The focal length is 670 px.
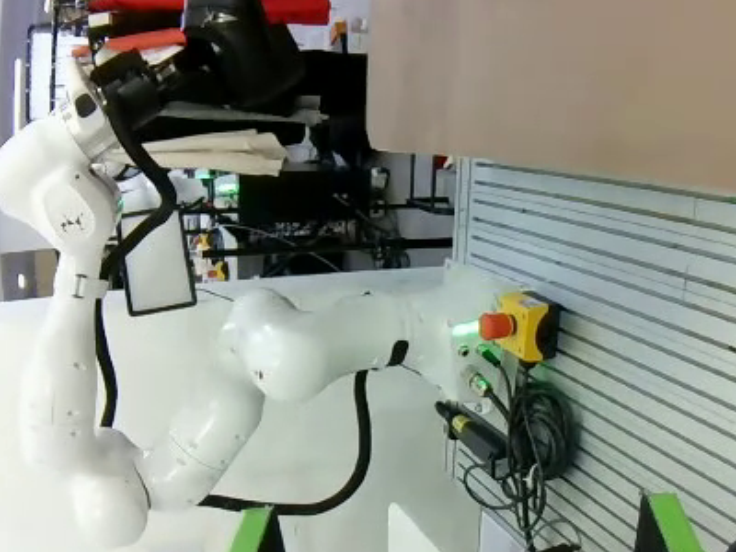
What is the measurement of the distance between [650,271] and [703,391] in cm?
15.3

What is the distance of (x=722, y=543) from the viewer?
626 mm

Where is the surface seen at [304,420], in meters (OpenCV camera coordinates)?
(-0.165, 0.362, 1.668)

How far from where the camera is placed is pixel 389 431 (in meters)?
1.749

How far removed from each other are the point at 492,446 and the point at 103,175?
69.1 cm

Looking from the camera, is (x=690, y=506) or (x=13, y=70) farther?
(x=13, y=70)

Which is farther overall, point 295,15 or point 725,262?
point 295,15

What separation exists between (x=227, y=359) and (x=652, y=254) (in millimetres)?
575

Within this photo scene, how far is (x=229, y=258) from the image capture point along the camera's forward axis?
3411 mm

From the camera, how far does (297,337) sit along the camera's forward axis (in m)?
0.868

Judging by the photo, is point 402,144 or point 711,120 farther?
point 402,144

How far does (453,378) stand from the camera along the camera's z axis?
1.012m

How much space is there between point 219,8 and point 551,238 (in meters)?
0.527

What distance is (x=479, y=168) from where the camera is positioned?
106.9 cm

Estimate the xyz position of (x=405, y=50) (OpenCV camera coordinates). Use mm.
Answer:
(51, -339, 971)

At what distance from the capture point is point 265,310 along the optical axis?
90.5cm

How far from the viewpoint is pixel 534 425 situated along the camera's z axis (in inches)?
36.17
